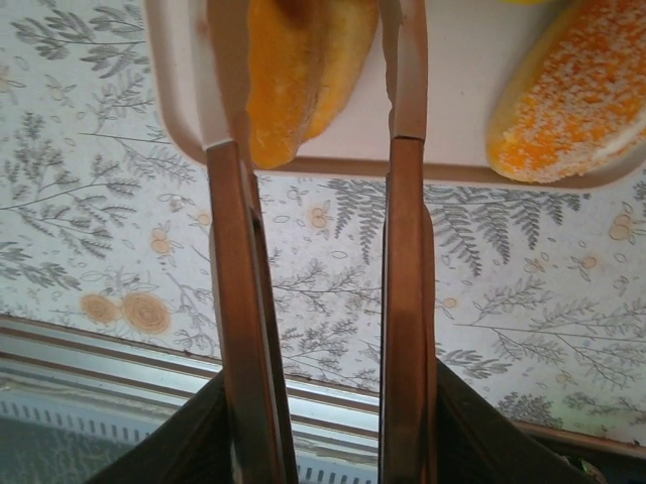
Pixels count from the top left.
Prompt: If the gripper swept sideways toward the bread located at [570, 111], which of its sides, left or right, would the gripper reach first, as seen from the camera?
Response: Left.

Prompt: With sorted(objs, key=lambda o: -o.x), would the tray located at [478, 37] appear before or after a detection at the image's centre column?
Response: Before.

